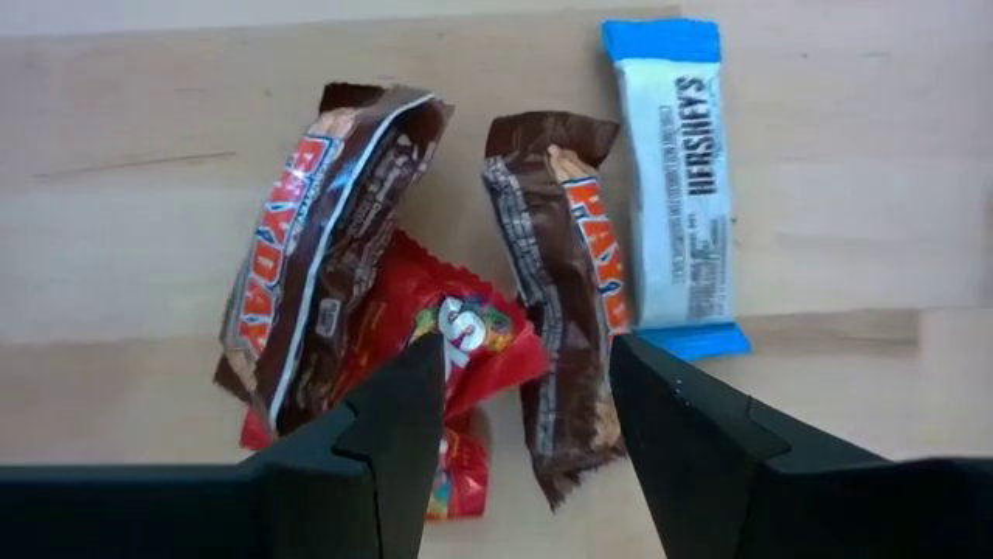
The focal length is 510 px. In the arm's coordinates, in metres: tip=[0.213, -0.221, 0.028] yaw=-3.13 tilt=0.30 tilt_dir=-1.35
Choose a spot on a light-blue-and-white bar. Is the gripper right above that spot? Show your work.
Light-blue-and-white bar: pixel (674, 185)
Where the gripper would land: (540, 348)
Gap right in the picture ≈ 0.034 m
Gap up in the picture ≈ 0.040 m
Picture right, in the arm's axes = (cos(yaw), sin(yaw)) = (cos(-3.13), sin(-3.13)) = (-1.000, -0.012)
Picture up, in the arm's axes = (-sin(yaw), cos(yaw)) = (0.012, -1.000)
Move = gap right × picture right + gap up × picture up = 0.034 × (-1.000, -0.012) + 0.040 × (0.012, -1.000) = (-0.034, -0.040) m
Target = tip + move = (0.213, -0.221) + (-0.034, -0.040) = (0.179, -0.261) m
Distance to move = √((-0.034)² + (-0.040)²) = 0.052 m
Lined up (within 0.02 m)? 0.052 ≥ 0.02, so no
